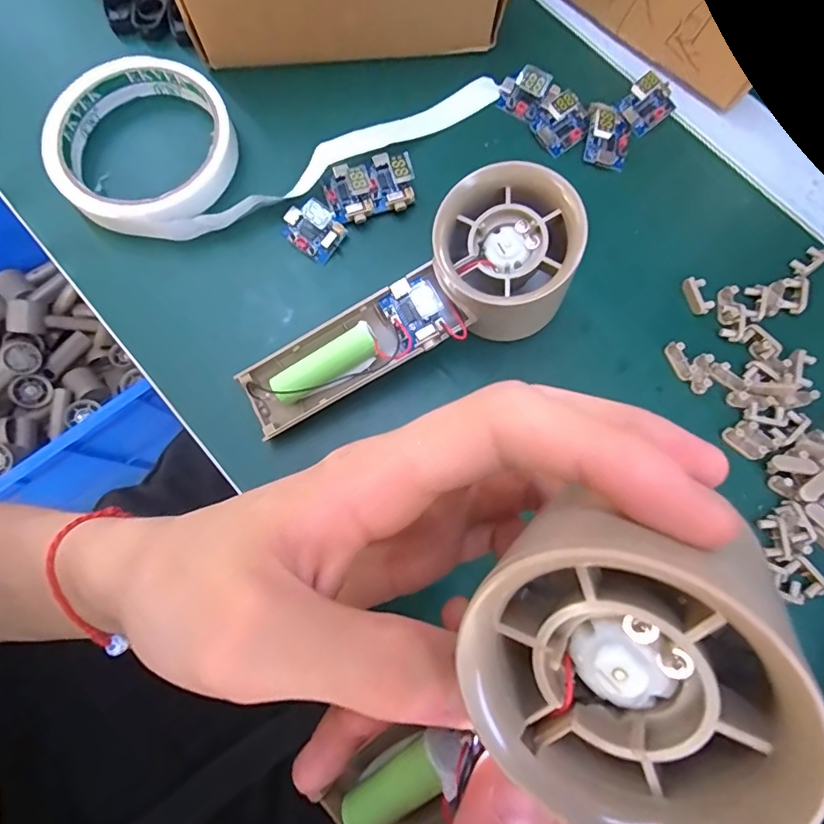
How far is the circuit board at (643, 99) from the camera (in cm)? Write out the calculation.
Opposite edges: (624, 119), (668, 83)
Real size ~ 3.0 cm
Apparent size = sqrt((668 - 624)**2 + (119 - 83)**2) = 57 px
Focal length ~ 490 px
Depth = focal length * real size / apparent size = 490 * 3.0 / 57 = 25.8 cm
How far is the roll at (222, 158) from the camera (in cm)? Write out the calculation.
Opposite edges: (66, 88), (479, 111)
Real size ~ 21.8 cm
Apparent size = sqrt((479 - 66)**2 + (111 - 88)**2) = 414 px
Depth = focal length * real size / apparent size = 490 * 21.8 / 414 = 25.8 cm
